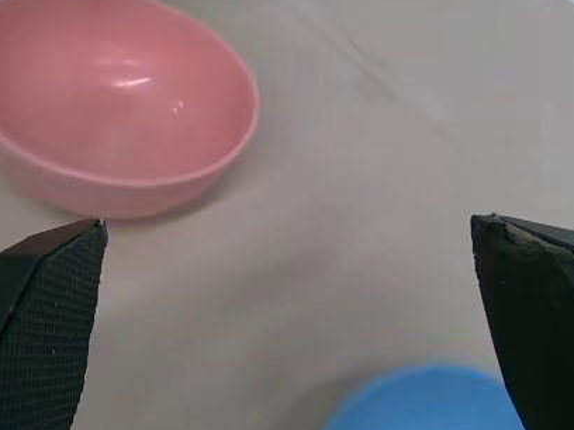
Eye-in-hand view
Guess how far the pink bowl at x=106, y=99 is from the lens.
around 289 mm
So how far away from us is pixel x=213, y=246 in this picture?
around 269 mm
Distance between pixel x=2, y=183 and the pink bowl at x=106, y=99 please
around 73 mm
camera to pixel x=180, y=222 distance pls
around 269 mm
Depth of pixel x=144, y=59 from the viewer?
around 299 mm
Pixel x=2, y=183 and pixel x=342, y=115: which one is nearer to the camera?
pixel x=2, y=183
